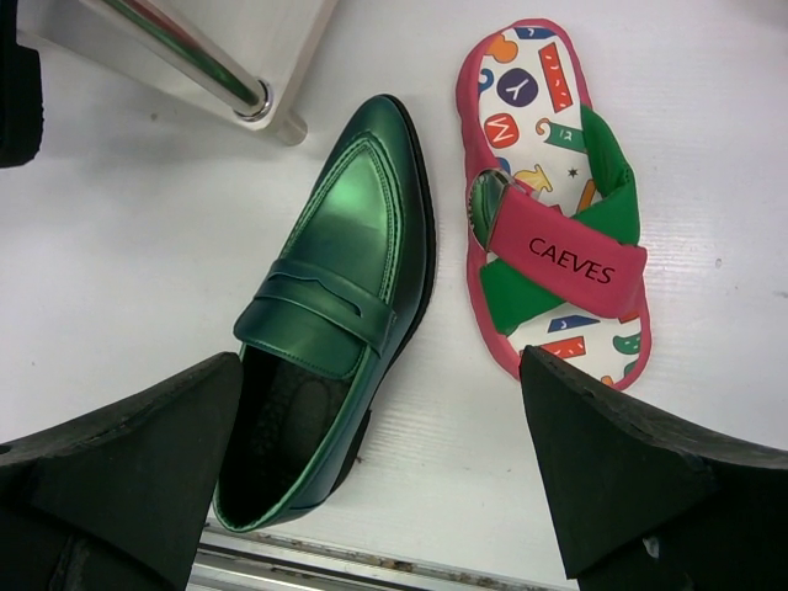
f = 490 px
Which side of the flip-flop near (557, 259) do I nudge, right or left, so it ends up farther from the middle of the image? left
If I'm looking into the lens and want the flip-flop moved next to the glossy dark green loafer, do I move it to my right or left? right
